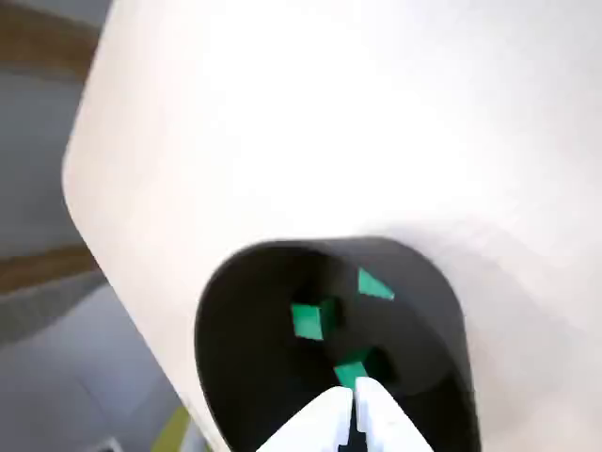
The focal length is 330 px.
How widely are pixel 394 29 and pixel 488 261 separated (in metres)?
0.126

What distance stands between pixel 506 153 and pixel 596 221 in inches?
1.93

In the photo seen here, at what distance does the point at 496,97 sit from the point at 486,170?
3.3 centimetres

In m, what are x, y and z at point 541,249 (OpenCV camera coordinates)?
(0.127, 0.001, 0.156)

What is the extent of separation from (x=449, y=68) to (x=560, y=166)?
6.7cm

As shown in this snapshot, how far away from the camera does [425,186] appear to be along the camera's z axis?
174 mm

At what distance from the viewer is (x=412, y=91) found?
16.7cm

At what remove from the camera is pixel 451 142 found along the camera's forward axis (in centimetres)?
16.3

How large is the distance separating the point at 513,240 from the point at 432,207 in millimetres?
40

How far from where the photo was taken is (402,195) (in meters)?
0.180

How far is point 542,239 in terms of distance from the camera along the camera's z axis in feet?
0.509

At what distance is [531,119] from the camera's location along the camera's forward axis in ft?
0.480

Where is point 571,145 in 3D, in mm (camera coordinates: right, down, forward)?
(130, -45, 141)

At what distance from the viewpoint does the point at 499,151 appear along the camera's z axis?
15.5 centimetres

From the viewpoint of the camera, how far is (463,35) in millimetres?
151

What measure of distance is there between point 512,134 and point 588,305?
3.48 inches

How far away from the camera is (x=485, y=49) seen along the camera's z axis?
148 millimetres

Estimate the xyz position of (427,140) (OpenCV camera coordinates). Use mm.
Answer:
(79, -55, 168)
